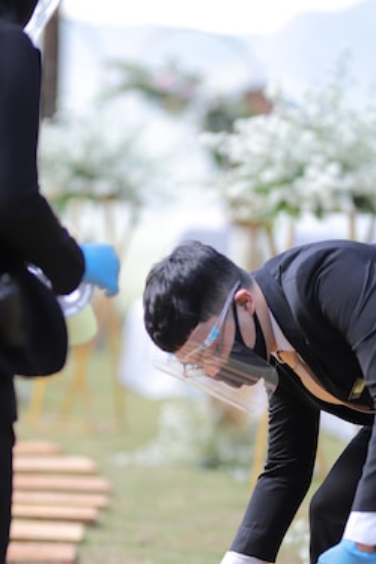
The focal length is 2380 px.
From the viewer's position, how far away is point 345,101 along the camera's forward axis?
10432mm

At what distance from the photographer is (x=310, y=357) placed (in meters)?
4.62

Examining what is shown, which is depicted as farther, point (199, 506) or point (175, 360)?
point (199, 506)

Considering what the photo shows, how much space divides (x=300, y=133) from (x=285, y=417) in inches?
204

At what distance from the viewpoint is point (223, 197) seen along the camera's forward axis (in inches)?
500

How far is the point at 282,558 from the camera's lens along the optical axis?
934cm

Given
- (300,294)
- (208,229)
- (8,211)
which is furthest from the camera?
(208,229)

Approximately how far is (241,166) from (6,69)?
7.51m

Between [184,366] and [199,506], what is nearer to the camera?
[184,366]

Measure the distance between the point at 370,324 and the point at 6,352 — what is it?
2.74ft

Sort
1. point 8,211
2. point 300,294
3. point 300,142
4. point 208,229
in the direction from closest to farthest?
point 8,211
point 300,294
point 300,142
point 208,229

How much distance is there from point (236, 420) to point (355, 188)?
4283 mm

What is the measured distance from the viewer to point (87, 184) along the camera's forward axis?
642 inches

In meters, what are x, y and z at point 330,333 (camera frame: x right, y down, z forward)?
(0.27, 0.10, 4.53)

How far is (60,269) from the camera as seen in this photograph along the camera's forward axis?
391cm

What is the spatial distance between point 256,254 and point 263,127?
4696 millimetres

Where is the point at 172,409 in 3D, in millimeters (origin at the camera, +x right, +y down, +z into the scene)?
(-99, 801, 14927)

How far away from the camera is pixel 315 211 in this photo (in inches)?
408

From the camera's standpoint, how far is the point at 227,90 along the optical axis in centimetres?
2558

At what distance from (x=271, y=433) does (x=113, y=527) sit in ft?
17.5

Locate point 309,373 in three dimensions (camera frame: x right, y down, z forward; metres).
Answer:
(0.24, 0.18, 4.75)

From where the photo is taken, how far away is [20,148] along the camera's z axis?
361 centimetres

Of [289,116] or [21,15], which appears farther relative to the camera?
[289,116]
